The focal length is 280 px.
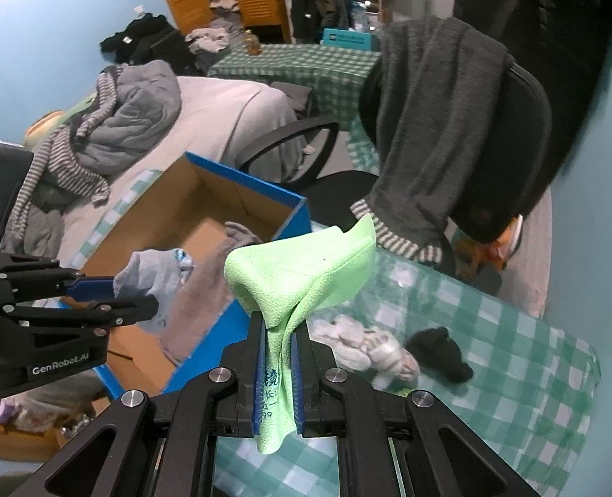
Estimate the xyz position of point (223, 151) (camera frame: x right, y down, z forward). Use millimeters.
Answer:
(-310, -376, 1008)

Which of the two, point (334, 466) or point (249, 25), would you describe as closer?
point (334, 466)

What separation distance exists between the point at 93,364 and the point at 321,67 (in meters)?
1.67

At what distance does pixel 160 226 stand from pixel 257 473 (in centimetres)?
39.4

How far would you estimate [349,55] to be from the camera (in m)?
1.43

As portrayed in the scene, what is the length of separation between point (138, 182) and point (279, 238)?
44.7cm

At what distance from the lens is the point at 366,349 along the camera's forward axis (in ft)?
0.97

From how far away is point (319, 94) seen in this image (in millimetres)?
1449

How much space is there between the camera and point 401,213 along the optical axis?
656mm

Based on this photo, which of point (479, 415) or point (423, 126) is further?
point (423, 126)

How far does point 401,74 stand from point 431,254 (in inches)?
15.60

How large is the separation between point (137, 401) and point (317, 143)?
64.69 inches

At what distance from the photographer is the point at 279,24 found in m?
1.79

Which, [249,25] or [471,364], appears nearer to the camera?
[471,364]

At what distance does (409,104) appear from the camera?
51.6cm

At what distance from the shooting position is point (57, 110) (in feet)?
4.00

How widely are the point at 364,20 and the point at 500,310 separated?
2.00 m

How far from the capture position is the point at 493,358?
0.30 meters

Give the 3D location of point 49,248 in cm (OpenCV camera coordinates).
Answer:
(-103.4, -0.1, 79.4)

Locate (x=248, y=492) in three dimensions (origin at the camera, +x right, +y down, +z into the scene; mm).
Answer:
(-60, 301, 246)

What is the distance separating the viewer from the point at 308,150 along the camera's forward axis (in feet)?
5.00

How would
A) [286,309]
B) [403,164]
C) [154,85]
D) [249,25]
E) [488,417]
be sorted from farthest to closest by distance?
[249,25], [154,85], [403,164], [488,417], [286,309]

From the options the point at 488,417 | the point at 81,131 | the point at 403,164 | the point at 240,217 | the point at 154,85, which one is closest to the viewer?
the point at 488,417
